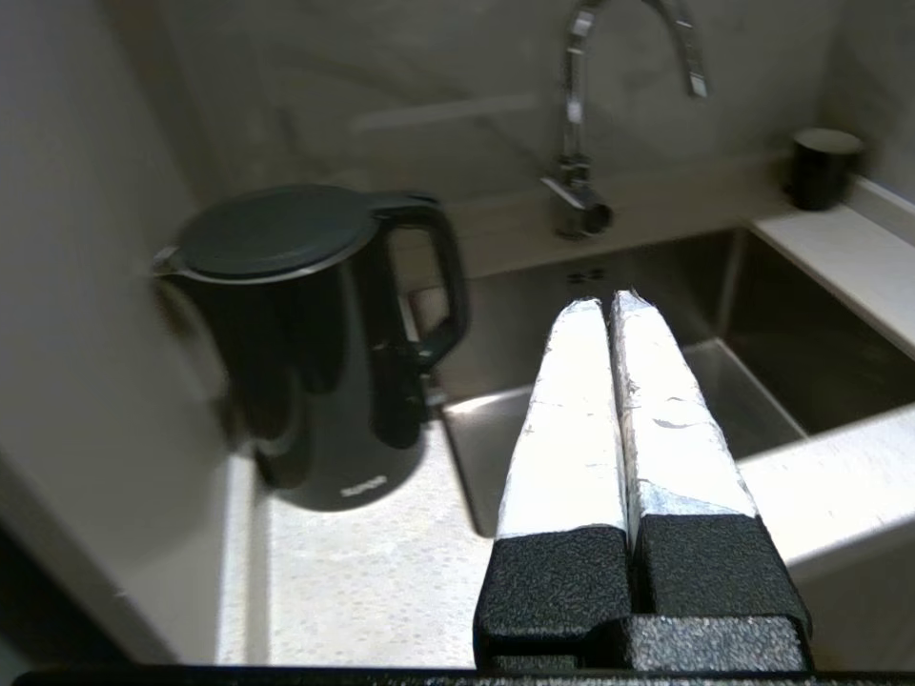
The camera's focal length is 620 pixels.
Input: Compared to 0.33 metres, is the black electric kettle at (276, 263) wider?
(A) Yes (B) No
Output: B
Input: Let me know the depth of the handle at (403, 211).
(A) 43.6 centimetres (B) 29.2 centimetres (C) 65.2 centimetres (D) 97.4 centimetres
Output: A
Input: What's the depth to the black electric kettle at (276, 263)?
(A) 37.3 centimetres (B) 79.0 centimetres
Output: A
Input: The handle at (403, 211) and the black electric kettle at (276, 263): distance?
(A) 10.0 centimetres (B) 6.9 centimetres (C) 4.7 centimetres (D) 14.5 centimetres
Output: A
